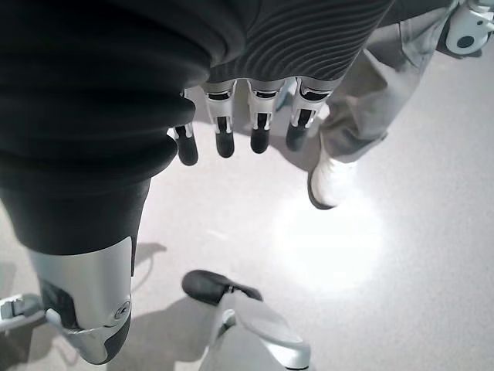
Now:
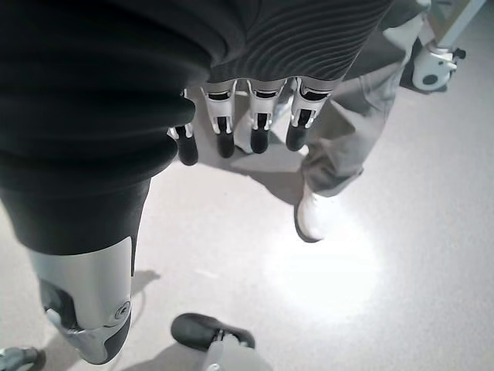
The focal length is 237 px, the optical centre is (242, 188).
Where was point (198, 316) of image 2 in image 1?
[208, 273]
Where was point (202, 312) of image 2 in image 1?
[212, 270]
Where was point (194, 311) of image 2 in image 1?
[205, 268]
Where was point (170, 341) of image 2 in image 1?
[181, 294]
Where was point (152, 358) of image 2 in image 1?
[164, 309]
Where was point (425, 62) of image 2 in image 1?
[463, 21]
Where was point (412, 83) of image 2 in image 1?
[445, 45]
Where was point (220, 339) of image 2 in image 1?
[230, 293]
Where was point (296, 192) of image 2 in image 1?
[311, 158]
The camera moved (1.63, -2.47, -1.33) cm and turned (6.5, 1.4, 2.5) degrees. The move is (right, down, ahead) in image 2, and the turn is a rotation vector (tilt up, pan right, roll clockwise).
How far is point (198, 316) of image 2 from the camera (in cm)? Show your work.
Match in image 1: (208, 273)
Lens distortion: small
With the camera's turn undone = (208, 273) rotated by (-6.5, -1.4, -2.5) degrees = (205, 307)
Parallax in y = 307 - 316 = -9 px, too small to triangulate
Depth ≈ 52.0 cm
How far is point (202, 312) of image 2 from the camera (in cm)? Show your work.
Match in image 1: (212, 270)
Lens distortion: small
With the camera's turn undone = (212, 270) rotated by (-6.5, -1.4, -2.5) degrees = (209, 303)
Parallax in y = 303 - 312 = -9 px, too small to triangulate
Depth ≈ 52.8 cm
